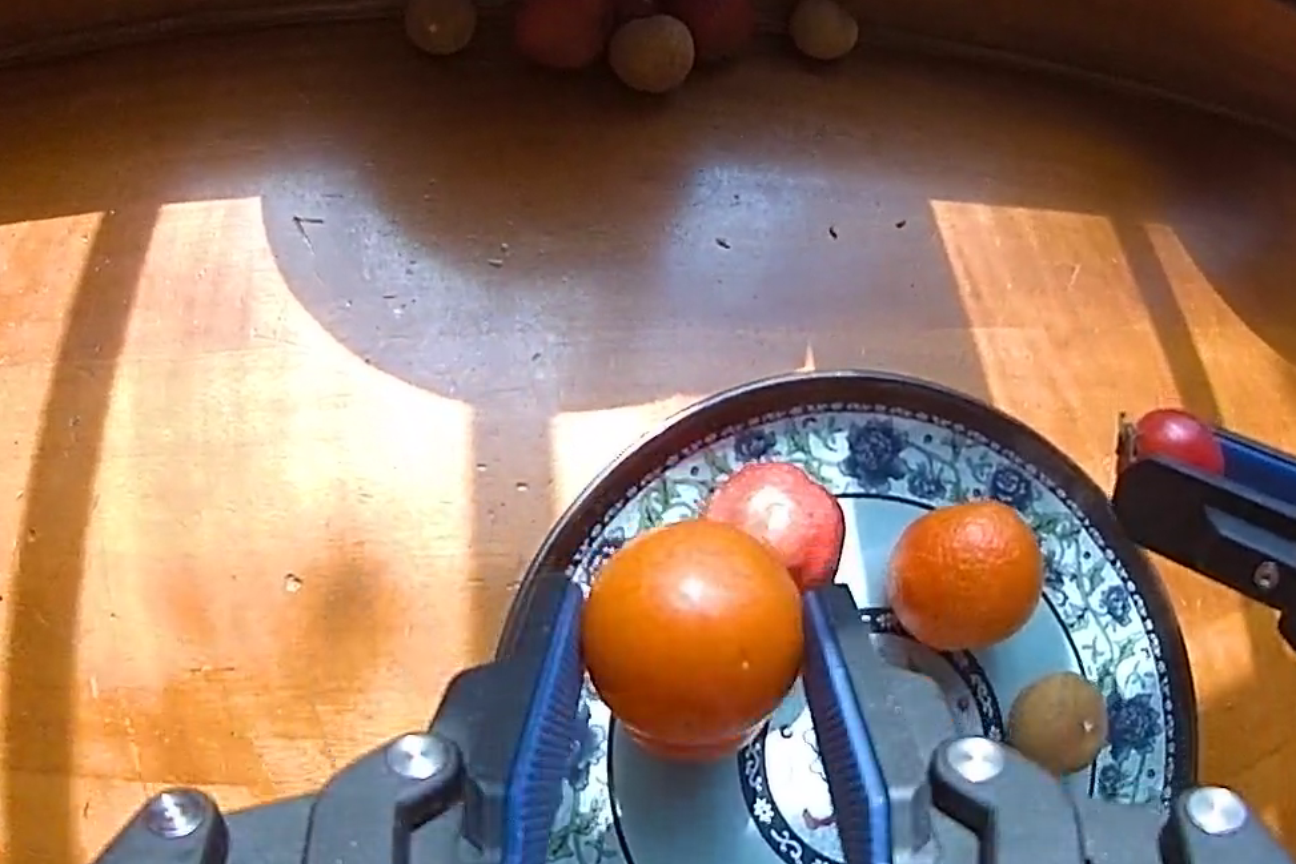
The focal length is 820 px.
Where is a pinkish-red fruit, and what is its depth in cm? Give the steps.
Location: (781, 513)
Edges: (729, 475), (840, 556)
Size in the image = sqrt((840 - 729)^2 + (556 - 475)^2) = 137 px
Actual size ≈ 2.8 cm
Distance = focal length * actual size / size in the image = 820 * 2.8 / 137 = 16.8 cm
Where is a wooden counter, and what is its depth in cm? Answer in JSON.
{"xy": [121, 417], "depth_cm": 17.1}
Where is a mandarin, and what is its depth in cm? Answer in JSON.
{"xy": [967, 577], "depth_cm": 16.1}
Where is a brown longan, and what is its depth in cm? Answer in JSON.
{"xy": [1056, 723], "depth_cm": 15.9}
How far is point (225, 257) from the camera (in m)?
0.197
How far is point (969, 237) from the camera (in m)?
0.261
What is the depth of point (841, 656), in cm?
10.0
